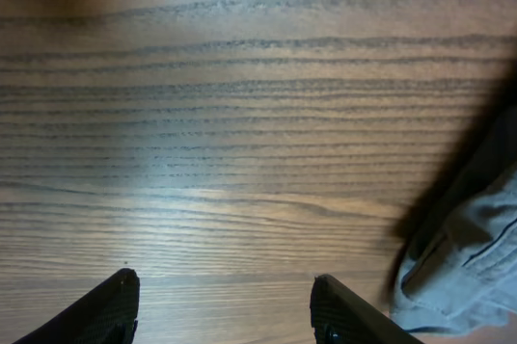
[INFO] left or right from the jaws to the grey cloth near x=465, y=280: right
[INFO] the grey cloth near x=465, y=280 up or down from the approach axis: down
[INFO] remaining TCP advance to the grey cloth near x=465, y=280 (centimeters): 8.4
